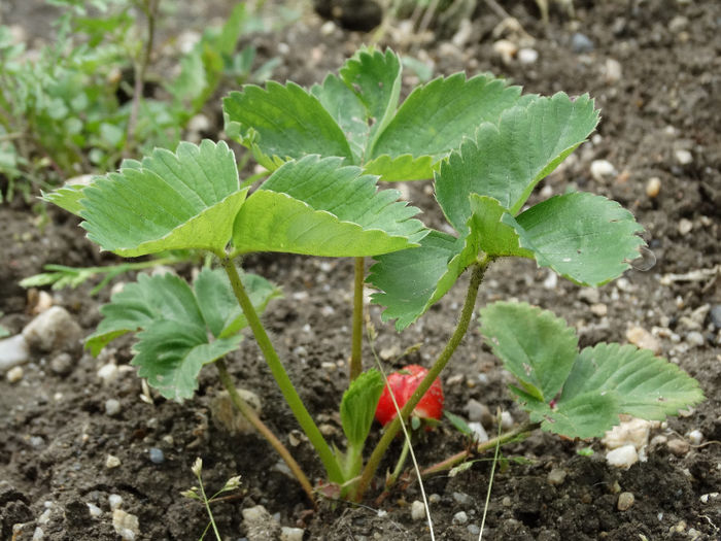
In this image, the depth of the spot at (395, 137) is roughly 45.9 cm.
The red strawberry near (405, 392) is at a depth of 48.6 cm.
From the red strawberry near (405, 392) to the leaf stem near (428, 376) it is 6.5 cm.
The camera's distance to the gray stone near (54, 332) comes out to 55.4 cm.
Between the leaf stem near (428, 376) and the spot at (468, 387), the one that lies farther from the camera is the spot at (468, 387).
